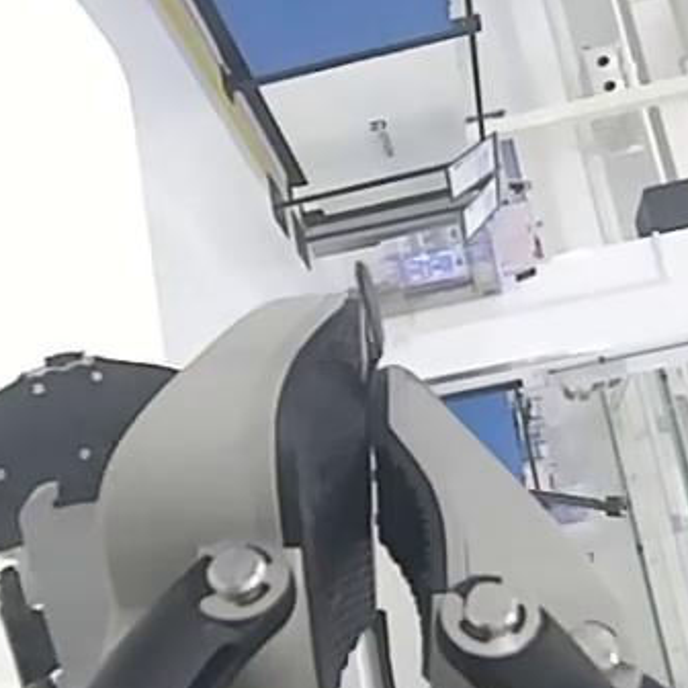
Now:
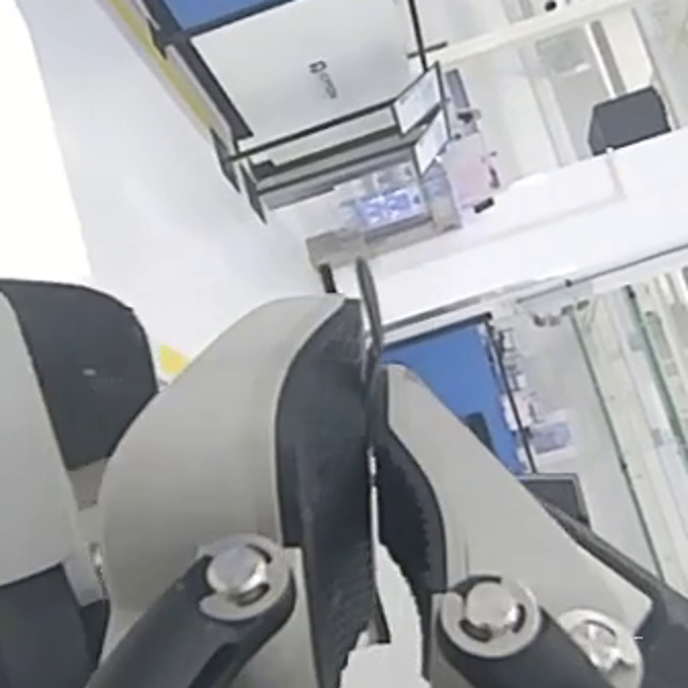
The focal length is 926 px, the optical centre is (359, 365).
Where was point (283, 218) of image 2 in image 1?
[327, 266]
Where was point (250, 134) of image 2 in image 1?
[305, 182]
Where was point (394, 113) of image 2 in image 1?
[447, 177]
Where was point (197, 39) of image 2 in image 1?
[265, 88]
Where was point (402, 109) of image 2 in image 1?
[455, 174]
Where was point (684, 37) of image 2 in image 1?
out of view
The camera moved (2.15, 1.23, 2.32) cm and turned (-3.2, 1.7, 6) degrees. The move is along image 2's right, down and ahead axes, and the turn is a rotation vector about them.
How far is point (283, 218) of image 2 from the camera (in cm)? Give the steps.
Same point in image 1: (327, 266)
Lens distortion: small
Corrected for the turn = (327, 266) rotated by (3.2, -1.7, -6) degrees = (286, 219)
Disparity in x = 286 − 283 = 3 px, too small to triangulate
Estimated depth ≈ 449.5 cm
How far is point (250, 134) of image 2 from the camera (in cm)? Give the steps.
Same point in image 1: (305, 182)
Lens distortion: small
Corrected for the turn = (305, 182) rotated by (3.2, -1.7, -6) degrees = (255, 135)
Disparity in x = 255 − 250 = 5 px, too small to triangulate
Estimated depth ≈ 425.2 cm
